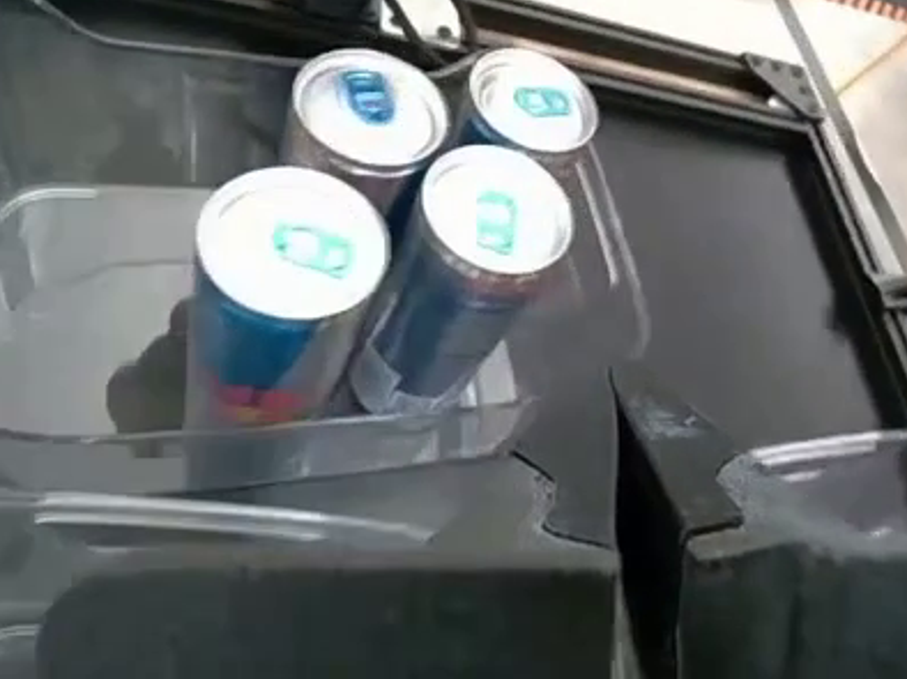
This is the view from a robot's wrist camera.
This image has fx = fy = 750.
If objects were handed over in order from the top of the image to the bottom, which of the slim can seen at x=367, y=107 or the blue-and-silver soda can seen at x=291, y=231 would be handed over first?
The slim can.
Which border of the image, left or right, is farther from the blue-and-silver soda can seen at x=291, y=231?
Right.
